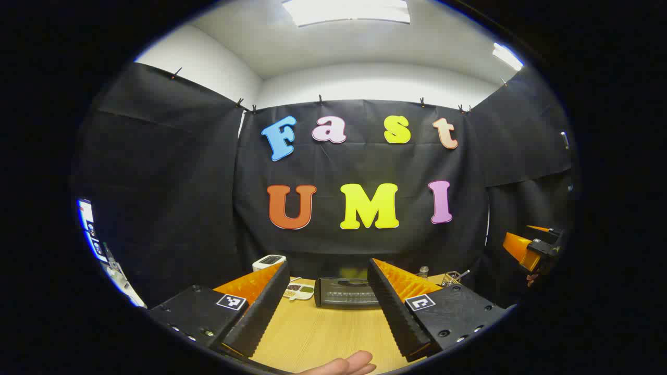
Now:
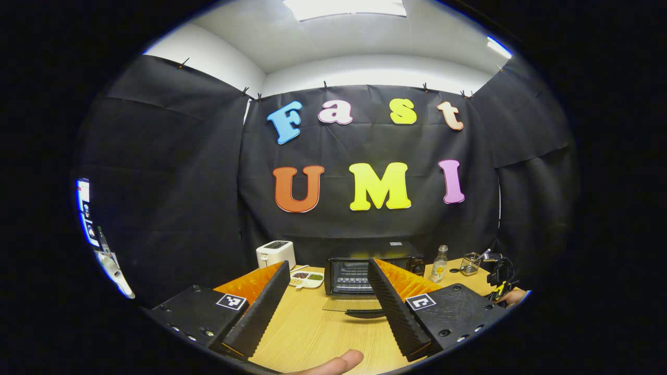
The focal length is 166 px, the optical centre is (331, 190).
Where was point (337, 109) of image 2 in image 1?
[331, 126]
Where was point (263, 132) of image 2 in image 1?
[258, 147]
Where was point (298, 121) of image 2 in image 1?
[292, 137]
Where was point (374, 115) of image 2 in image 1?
[368, 134]
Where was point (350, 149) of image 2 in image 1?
[342, 169]
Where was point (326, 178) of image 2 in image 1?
[318, 198]
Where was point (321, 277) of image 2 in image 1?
[312, 289]
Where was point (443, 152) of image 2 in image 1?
[435, 172]
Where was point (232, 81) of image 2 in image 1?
[226, 92]
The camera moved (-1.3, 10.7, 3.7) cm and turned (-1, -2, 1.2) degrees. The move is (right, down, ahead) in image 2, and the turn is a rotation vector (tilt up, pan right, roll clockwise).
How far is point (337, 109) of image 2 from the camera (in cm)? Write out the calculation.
Match in image 1: (331, 126)
Lens distortion: too large to triangulate
Depth by eye ≈ 97.7 cm
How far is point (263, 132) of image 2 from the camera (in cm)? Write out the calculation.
Match in image 1: (258, 147)
Lens distortion: too large to triangulate
Depth by eye ≈ 100.2 cm
